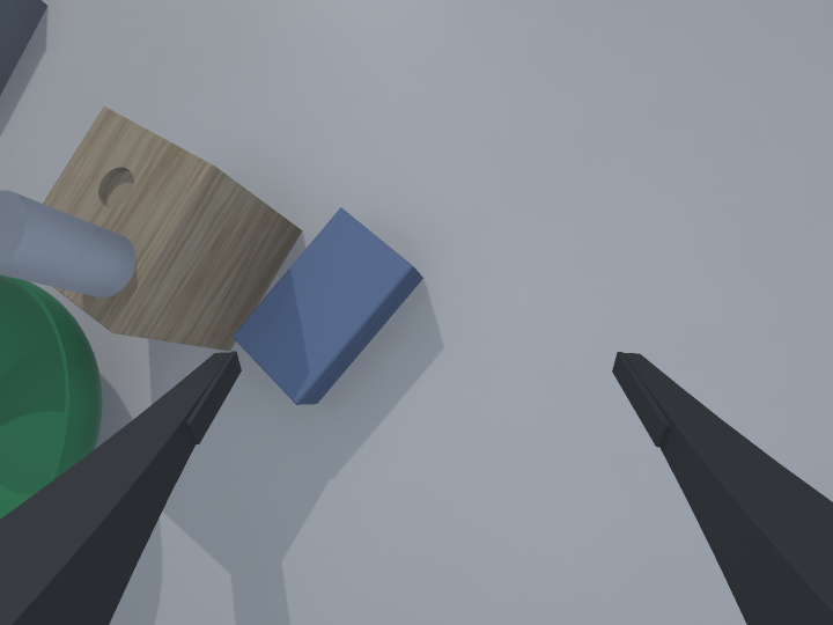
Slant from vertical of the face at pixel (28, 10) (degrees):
0 degrees
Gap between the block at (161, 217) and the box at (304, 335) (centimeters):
1 cm
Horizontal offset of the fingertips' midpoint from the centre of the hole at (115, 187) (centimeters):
14 cm
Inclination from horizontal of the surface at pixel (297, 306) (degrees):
0 degrees
